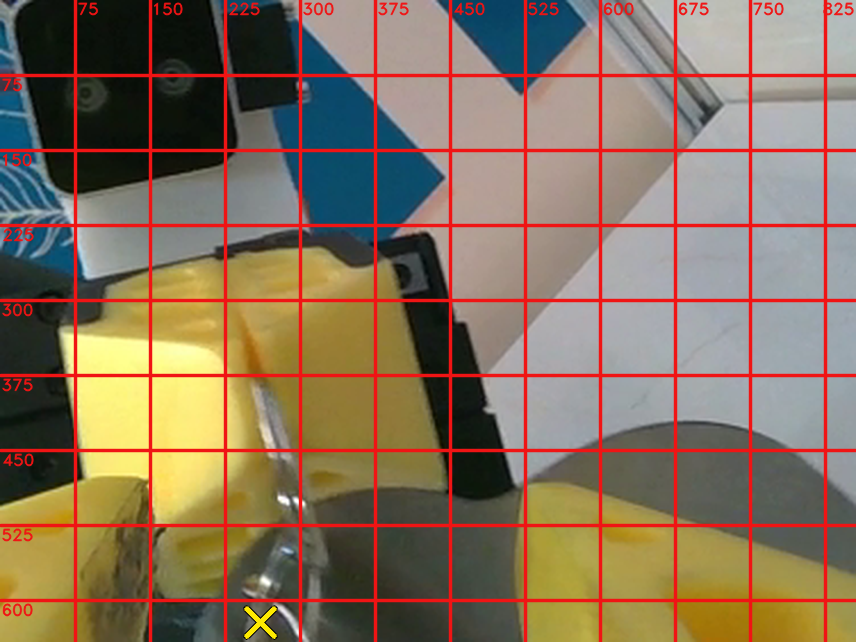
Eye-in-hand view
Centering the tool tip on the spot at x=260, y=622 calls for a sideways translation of 0.3 in to the left.
